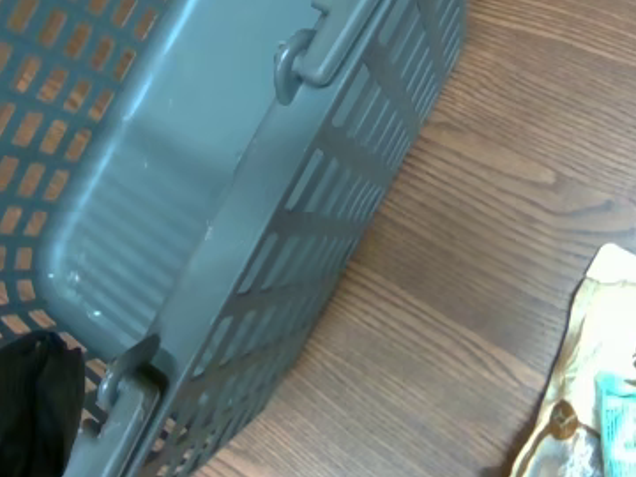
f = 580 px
**Question:** Robot, how far forward along the gripper's axis is the gray plastic basket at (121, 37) from your fingertips?
**Answer:** 36.2 cm

**Question:** How far is the gray plastic basket displaced sideways from the gripper fingers?
**Answer:** 17.4 cm to the left

